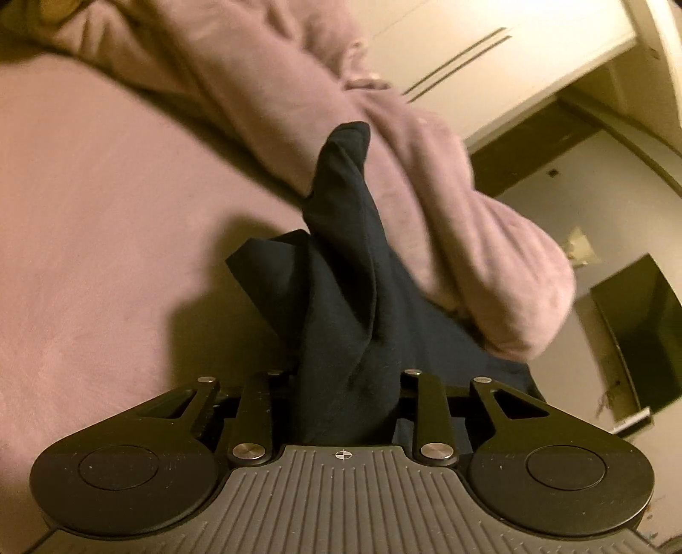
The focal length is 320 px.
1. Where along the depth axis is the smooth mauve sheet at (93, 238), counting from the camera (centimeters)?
The smooth mauve sheet at (93, 238) sits about 17.3 cm away.
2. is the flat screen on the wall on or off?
off
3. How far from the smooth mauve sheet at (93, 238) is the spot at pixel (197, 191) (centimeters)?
Somewhere around 11.7 cm.
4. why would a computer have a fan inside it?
it blows air over the hot parts to stop them overheating.
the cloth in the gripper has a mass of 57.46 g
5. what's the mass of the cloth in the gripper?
57.46 g
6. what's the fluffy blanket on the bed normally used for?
it's used to keep someone warm while they rest or sleep.
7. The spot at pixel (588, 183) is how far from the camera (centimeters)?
204.3 cm or so.
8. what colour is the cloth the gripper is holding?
it's a very dark navy, almost black.
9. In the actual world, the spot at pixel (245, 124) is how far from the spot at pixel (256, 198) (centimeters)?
I'd say 8.9 cm.
